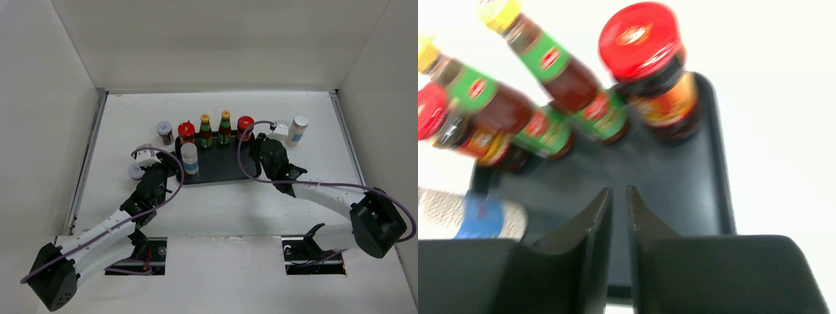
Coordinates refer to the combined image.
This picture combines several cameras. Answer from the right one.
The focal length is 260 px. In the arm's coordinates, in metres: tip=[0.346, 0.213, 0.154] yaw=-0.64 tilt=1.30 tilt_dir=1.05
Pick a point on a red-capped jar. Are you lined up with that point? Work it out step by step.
Red-capped jar: at (653, 72)
Where the gripper would land if it went straight down: (674, 224)
Gap right in the picture ≈ 0.024 m, after correcting for the viewing angle (in raw pixels, the point is left of the landing spot)
Gap up in the picture ≈ 0.083 m
Picture right, in the arm's axes = (cos(yaw), sin(yaw)) = (cos(-0.64), sin(-0.64)) = (0.802, -0.597)
Picture up, in the arm's axes = (-sin(yaw), cos(yaw)) = (0.597, 0.802)
Move = gap right × picture right + gap up × picture up = 0.024 × (0.802, -0.597) + 0.083 × (0.597, 0.802) = (0.069, 0.052) m
New position = tip + move = (0.346, 0.213) + (0.069, 0.052) = (0.415, 0.265) m
Distance to move = √(0.069² + 0.052²) = 0.086 m
Lined up (within 0.02 m)? 0.086 ≥ 0.02, so no
